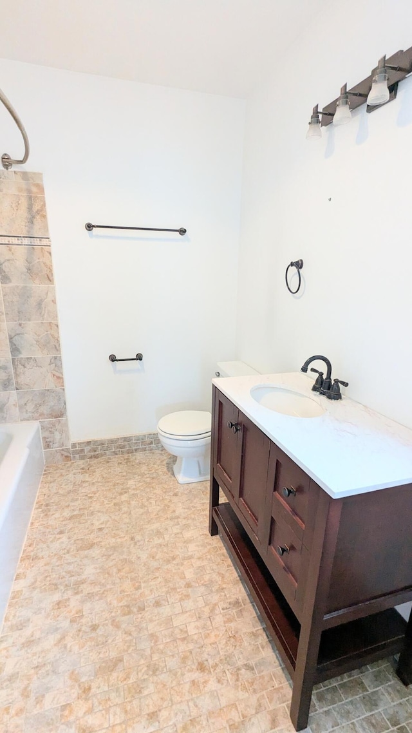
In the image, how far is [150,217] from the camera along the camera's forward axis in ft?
7.70

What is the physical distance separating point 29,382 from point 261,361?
1606mm

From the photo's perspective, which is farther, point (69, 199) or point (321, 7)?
point (69, 199)

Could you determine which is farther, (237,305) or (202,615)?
(237,305)

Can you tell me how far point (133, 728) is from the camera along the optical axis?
108cm

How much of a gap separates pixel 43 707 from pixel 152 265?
7.47ft

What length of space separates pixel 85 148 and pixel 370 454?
2.32 m

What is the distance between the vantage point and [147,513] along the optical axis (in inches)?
80.7

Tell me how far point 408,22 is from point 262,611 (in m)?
2.11

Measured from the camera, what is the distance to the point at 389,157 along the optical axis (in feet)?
4.01

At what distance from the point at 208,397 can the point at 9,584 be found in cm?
174

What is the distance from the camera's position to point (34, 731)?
1071 millimetres

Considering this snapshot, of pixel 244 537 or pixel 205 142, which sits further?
pixel 205 142

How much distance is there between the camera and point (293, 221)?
1835mm

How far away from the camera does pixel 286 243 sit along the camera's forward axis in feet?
6.28

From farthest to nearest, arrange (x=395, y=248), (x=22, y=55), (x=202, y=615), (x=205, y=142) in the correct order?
(x=205, y=142), (x=22, y=55), (x=202, y=615), (x=395, y=248)

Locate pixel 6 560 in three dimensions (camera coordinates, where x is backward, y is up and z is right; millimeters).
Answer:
(-1521, -868, -894)

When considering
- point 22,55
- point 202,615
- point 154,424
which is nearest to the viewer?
point 202,615

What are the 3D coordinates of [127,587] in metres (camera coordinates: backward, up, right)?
(-1.56, -1.02, -0.36)

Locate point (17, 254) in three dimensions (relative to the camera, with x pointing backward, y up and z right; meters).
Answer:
(-2.15, 0.71, -1.19)

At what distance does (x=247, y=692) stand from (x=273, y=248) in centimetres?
206

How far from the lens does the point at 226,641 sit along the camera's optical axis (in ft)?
4.41

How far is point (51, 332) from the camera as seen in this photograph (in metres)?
2.32
